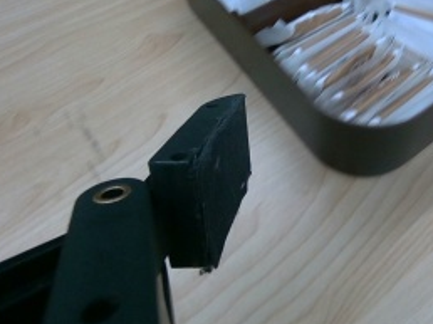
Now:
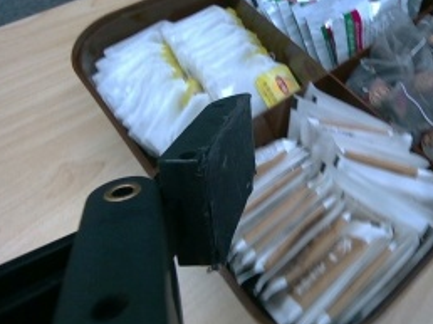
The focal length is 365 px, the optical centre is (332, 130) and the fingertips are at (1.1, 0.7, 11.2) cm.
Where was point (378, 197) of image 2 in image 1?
[424, 40]
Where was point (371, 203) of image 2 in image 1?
[418, 46]
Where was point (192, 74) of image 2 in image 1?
out of view
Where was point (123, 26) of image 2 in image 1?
out of view
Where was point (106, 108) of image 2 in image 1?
out of view
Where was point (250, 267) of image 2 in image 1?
[312, 84]
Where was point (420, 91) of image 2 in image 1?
out of view
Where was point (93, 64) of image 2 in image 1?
out of view
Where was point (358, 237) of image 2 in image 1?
[405, 68]
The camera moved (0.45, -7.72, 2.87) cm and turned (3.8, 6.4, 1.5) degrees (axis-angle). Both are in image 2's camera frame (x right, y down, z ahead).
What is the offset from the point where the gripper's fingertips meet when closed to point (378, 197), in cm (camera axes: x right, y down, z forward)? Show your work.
In image 1: (424, 40)
Lens distortion: small
Corrected for the turn = (424, 40) rotated by (-3.8, -6.4, -1.5) degrees = (379, 65)
Disparity in y = 65 - 197 = -132 px
Pixels from centre = 65 - 130 = -65 px
Depth = (focal length * move down - pixels from centre * move ahead) / disparity = (365 * (-7.72) - (-65) * 2.87) / (-132) = (-2817.8 - (-186.55)) / (-132) = -2631.25 / (-132) = 19.9 cm
Right of the camera = (x - centre x) * depth / focal length = (378 - 332) * 19.9 / 365 = 2.5 cm
Down from the camera = (y - centre y) * depth / focal length = (197 - 130) * 19.9 / 365 = 3.7 cm
From the fingertips = (right, down, depth) - fingertips = (2.5, 3.7, 19.9) - (1.1, 0.7, 11.2) = (1.4, 3.0, 8.7) cm
Would closing now pinch that exact spot? no
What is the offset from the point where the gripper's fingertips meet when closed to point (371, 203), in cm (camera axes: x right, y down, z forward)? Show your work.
In image 1: (418, 46)
Lens distortion: small
Corrected for the turn = (418, 46) rotated by (-3.8, -6.4, -1.5) degrees = (373, 71)
Disparity in y = 71 - 203 = -132 px
Pixels from centre = 71 - 130 = -59 px
Depth = (focal length * move down - pixels from centre * move ahead) / disparity = (365 * (-7.72) - (-59) * 2.87) / (-132) = (-2817.8 - (-169.33)) / (-132) = -2648.47 / (-132) = 20.1 cm
Right of the camera = (x - centre x) * depth / focal length = (371 - 332) * 20.1 / 365 = 2.1 cm
Down from the camera = (y - centre y) * depth / focal length = (203 - 130) * 20.1 / 365 = 4.0 cm
From the fingertips = (right, down, depth) - fingertips = (2.1, 4.0, 20.1) - (1.1, 0.7, 11.2) = (1.0, 3.3, 8.9) cm
Would closing now pinch that exact spot? no
